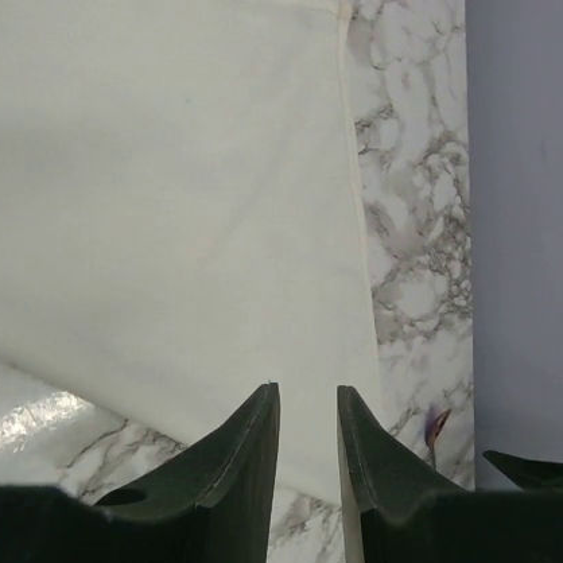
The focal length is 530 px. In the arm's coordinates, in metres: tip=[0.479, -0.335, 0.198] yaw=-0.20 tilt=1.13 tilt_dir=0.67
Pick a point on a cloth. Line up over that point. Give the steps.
Cloth: pixel (129, 205)
Where the gripper would land: (29, 346)
Gap right in the image ≈ 0.055 m
Gap up in the image ≈ 0.070 m
Image right, in the arm's axes = (cos(yaw), sin(yaw)) = (cos(-0.20), sin(-0.20)) = (0.980, -0.199)
Image up, in the arm's axes = (-sin(yaw), cos(yaw)) = (0.199, 0.980)
Move = gap right × image right + gap up × image up = 0.055 × (0.980, -0.199) + 0.070 × (0.199, 0.980) = (0.068, 0.058) m
New position = tip + move = (0.479, -0.335) + (0.068, 0.058) = (0.547, -0.277) m
Length of the move = √(0.068² + 0.058²) = 0.089 m
Lined up already (within 0.02 m)? 0.089 ≥ 0.02, so no
